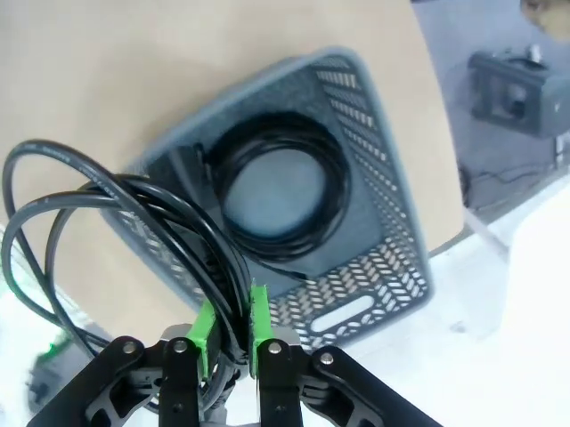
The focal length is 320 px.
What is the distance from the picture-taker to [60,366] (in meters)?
0.586

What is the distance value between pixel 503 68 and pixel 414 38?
3.572 feet

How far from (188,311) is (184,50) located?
1.171 feet

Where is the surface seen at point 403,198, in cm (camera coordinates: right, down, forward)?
(10.5, -2.0, 27.5)

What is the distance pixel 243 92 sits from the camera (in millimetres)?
200

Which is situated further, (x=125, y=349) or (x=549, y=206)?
(x=549, y=206)

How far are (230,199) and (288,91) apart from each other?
14.0 cm

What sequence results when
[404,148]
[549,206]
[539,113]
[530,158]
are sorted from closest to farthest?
1. [404,148]
2. [549,206]
3. [539,113]
4. [530,158]

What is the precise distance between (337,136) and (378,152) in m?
0.093

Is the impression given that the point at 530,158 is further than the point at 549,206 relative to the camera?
Yes

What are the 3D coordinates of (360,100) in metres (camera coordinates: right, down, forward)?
(0.058, -0.095, 0.237)

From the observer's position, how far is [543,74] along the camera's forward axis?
0.858m

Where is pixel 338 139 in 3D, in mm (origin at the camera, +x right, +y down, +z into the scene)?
(61, -94, 357)

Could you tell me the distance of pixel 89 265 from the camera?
390 mm

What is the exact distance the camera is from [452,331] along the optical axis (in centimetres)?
127.7

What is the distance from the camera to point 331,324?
0.391 m

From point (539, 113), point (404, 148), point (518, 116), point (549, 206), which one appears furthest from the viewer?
point (518, 116)

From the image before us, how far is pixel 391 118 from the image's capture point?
35.8cm

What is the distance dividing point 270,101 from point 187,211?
0.774 feet

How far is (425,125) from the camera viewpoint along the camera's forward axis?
1.210 ft

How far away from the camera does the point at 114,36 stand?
25.7 centimetres

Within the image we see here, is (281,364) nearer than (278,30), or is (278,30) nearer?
(281,364)

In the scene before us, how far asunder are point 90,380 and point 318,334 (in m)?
0.342
